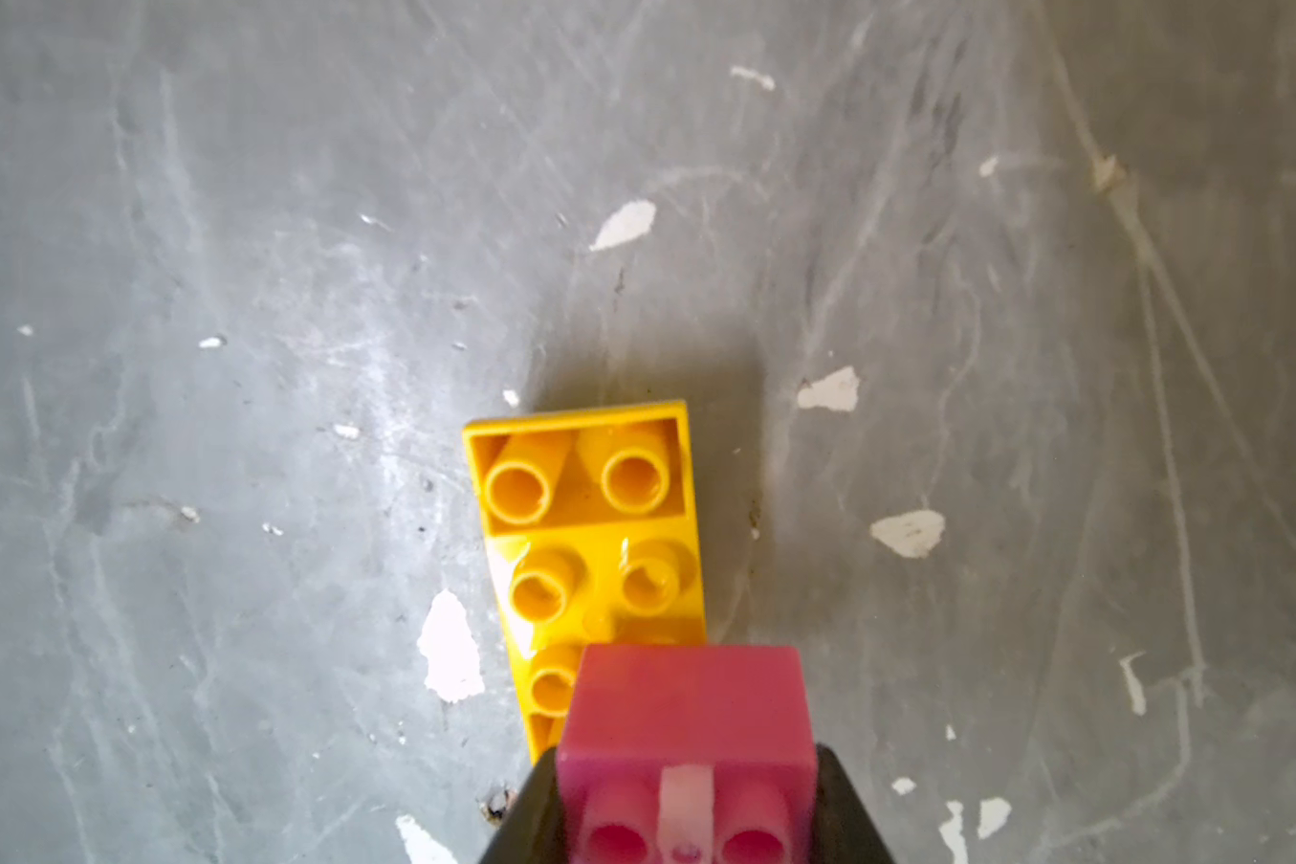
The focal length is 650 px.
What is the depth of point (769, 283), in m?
0.109
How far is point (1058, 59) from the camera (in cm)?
10.0
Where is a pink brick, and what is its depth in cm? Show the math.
Location: (690, 741)
Opposite edges: (564, 803), (812, 808)
Size in pixels = √((812 − 564)² + (808 − 803)²) = 248 px
True size ≈ 3.0 cm
Distance from the camera = focal length × true size ÷ size in pixels = 650 × 3.0 ÷ 248 = 7.9 cm
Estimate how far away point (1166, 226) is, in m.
0.107
